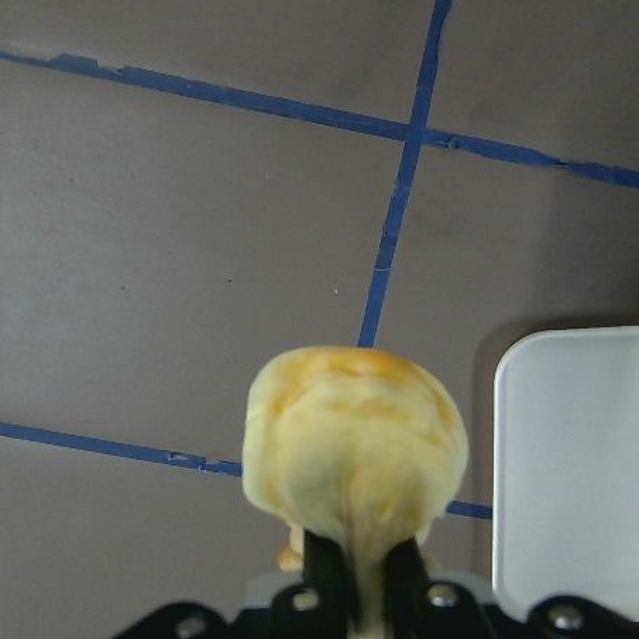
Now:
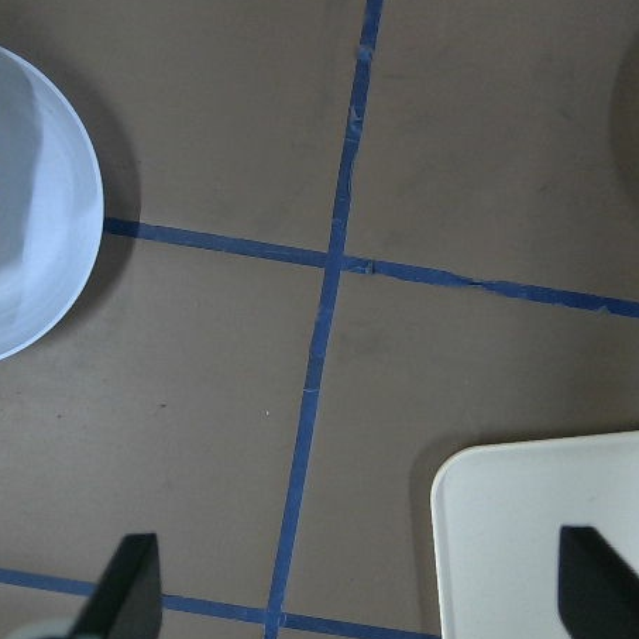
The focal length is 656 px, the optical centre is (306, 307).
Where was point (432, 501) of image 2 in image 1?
[495, 384]
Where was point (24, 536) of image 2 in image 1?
[89, 404]
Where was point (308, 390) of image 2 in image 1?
[379, 269]
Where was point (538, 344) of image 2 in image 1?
[619, 231]
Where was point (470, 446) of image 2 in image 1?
[538, 331]
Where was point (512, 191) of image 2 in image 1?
[613, 63]
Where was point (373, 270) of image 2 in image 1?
[456, 145]
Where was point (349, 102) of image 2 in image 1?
out of view
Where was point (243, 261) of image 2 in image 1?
[318, 131]
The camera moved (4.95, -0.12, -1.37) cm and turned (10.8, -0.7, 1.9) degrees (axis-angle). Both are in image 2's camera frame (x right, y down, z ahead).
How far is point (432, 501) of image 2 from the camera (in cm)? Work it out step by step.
Match in image 1: (495, 384)
Lens distortion: small
Corrected for the turn = (495, 384) rotated by (-10.8, 0.7, -1.9) degrees = (516, 507)
Shift in x = 516 − 432 = 84 px
Pixels from centre = 516 − 306 = 210 px
Depth = (focal length × move right − pixels from centre × move ahead) ÷ shift = (656 × 4.95 − 210 × (-1.37)) ÷ 84 = (3247.2 − (-287.7)) ÷ 84 = 3534.9 ÷ 84 = 42.1 cm
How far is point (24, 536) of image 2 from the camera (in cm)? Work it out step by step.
Match in image 1: (89, 404)
Lens distortion: small
Corrected for the turn = (89, 404) rotated by (-10.8, 0.7, -1.9) degrees = (93, 542)
Shift in x = 93 − 24 = 69 px
Pixels from centre = 93 − 306 = -213 px
Depth = (focal length × move right − pixels from centre × move ahead) ÷ shift = (656 × 4.95 − (-213) × (-1.37)) ÷ 69 = (3247.2 − 291.81) ÷ 69 = 2955.39 ÷ 69 = 42.8 cm
